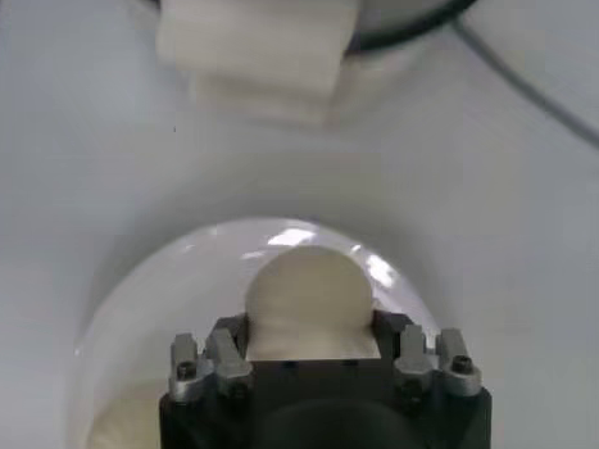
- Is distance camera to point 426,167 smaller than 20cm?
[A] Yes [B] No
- B
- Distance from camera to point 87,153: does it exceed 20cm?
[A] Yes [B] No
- A
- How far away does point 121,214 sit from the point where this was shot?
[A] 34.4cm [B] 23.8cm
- A
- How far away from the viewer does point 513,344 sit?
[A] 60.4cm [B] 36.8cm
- B
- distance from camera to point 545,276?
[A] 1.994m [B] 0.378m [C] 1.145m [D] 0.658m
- B
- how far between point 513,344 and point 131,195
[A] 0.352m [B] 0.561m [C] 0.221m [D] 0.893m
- A
